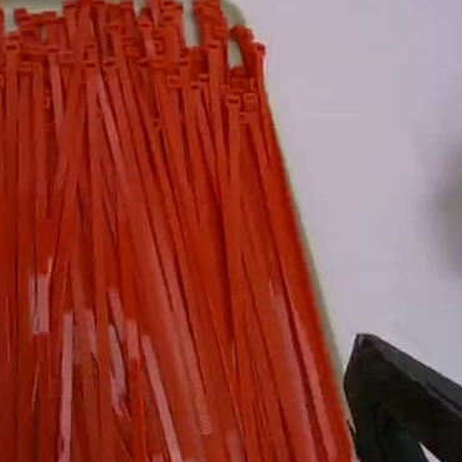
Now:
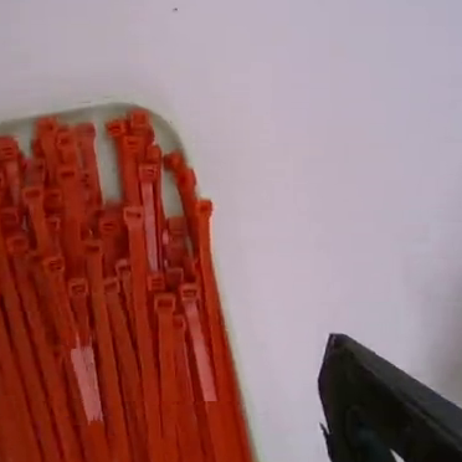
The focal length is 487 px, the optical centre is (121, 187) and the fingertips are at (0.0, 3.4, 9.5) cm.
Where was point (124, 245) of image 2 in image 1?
[204, 68]
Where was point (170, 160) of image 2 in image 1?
[234, 31]
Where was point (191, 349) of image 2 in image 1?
[251, 134]
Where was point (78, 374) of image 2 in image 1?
[171, 135]
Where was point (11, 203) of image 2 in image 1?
[128, 34]
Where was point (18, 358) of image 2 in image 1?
[129, 117]
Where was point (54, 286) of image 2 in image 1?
[156, 79]
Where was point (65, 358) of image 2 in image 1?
[162, 126]
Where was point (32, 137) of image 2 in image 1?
[143, 0]
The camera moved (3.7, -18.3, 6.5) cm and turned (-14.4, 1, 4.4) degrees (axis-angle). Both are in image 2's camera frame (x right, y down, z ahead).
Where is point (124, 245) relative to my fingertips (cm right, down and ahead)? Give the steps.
Same point in image 1: (204, 68)
Lens distortion: small
With the camera's turn undone = (204, 68) rotated by (14.4, -1, -4.4) degrees = (188, -79)
Parallax in y = -79 - 245 = -324 px
Pixels from centre = -79 - 187 = -266 px
Depth = (focal length * move down - pixels from centre * move ahead) / parallax = (487 * (-18.3) - (-266) * 6.5) / (-324) = (-8912.1 - (-1729)) / (-324) = -7183.1 / (-324) = 22.2 cm
Right of the camera = (x - centre x) * depth / focal length = (124 - 121) * 22.2 / 487 = 0.1 cm
Down from the camera = (y - centre y) * depth / focal length = (245 - 187) * 22.2 / 487 = 2.6 cm
Offset = (right, down, depth) - fingertips = (0.1, 2.6, 22.2) - (0.0, 3.4, 9.5) = (0.1, -0.8, 12.7) cm
Between the fingers? no
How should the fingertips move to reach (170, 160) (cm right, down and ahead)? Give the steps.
Same point in image 1: (234, 31)
Lens distortion: small
With the camera's turn undone = (234, 31) rotated by (14.4, -1, -4.4) degrees = (220, -128)
Parallax in y = -128 - 160 = -288 px
Pixels from centre = -128 - 187 = -315 px
Depth = (focal length * move down - pixels from centre * move ahead) / parallax = (487 * (-18.3) - (-315) * 6.5) / (-288) = (-8912.1 - (-2047.5)) / (-288) = -6864.6 / (-288) = 23.8 cm
Right of the camera = (x - centre x) * depth / focal length = (170 - 121) * 23.8 / 487 = 2.4 cm
Down from the camera = (y - centre y) * depth / focal length = (160 - 187) * 23.8 / 487 = -1.3 cm
Offset = (right, down, depth) - fingertips = (2.4, -1.3, 23.8) - (0.0, 3.4, 9.5) = (2.4, -4.7, 14.3) cm
Between the fingers? no
